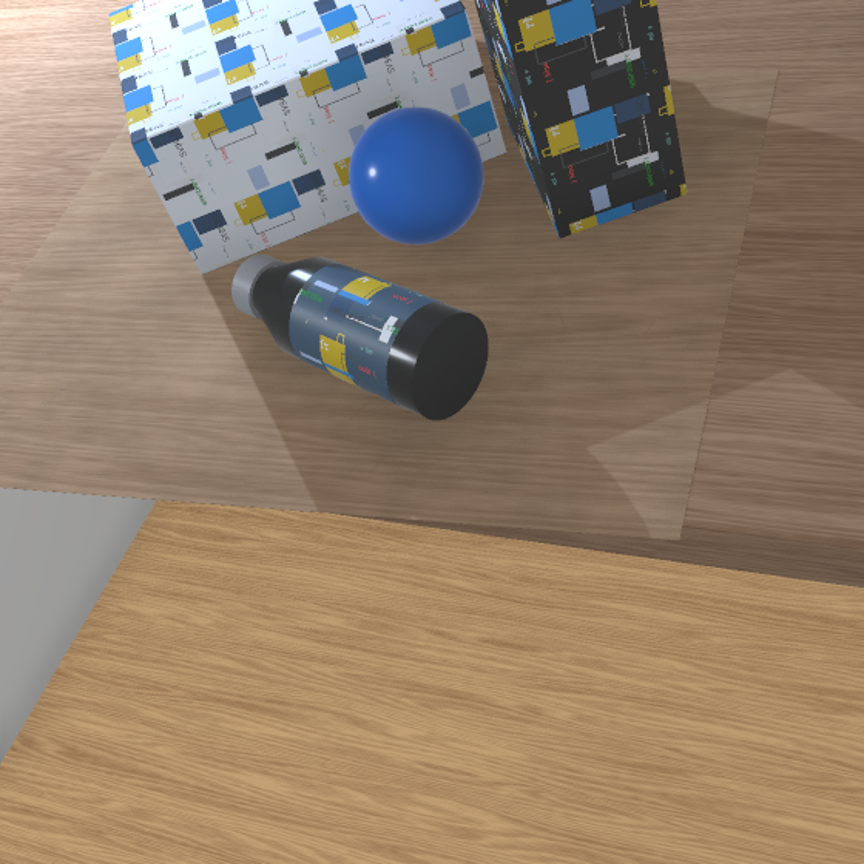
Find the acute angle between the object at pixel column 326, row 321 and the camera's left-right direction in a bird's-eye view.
41 deg

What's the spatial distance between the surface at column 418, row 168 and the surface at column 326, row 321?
9 cm

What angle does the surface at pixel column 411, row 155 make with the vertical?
52 deg

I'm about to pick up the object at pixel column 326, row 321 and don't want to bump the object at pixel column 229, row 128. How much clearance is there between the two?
5 cm

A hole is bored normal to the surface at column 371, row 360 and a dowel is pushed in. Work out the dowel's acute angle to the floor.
32 deg

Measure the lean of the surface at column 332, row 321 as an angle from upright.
53 deg

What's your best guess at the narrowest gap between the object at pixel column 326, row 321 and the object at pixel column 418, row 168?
3 cm

